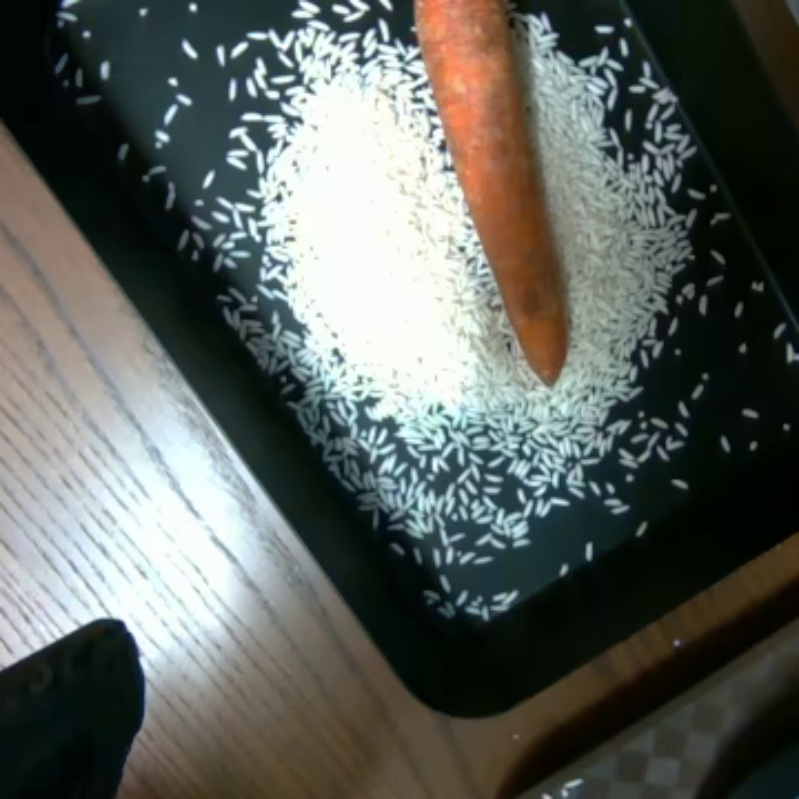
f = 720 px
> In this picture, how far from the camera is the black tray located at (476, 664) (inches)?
9.9
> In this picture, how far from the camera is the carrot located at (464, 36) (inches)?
8.0
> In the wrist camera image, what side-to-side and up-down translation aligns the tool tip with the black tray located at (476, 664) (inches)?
0.0 right; 4.8 down
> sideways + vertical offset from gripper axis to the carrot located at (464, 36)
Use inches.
0.1 left; 3.0 up
